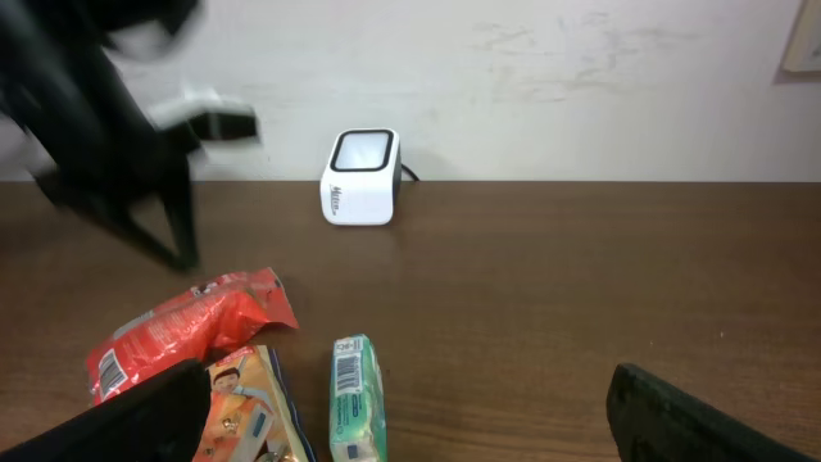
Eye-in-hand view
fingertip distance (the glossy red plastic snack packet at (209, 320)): 0.272 meters.
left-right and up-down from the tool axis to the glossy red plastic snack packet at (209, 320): Left: 0.152 meters / down: 0.124 meters.
